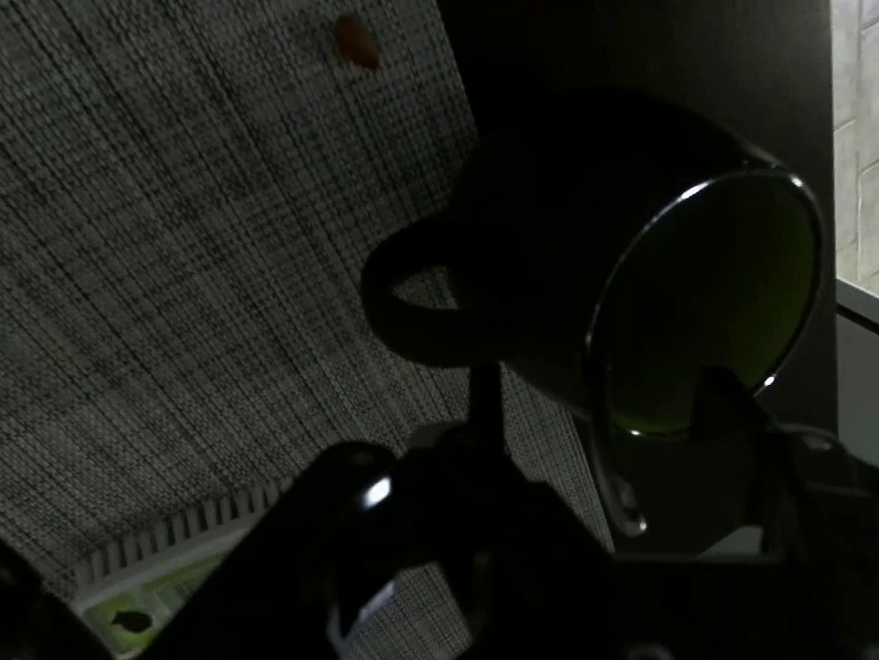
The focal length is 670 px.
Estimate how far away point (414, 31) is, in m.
0.227
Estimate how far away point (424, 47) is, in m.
0.231
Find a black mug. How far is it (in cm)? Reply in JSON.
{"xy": [623, 236], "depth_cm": 17.0}
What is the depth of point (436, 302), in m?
0.279
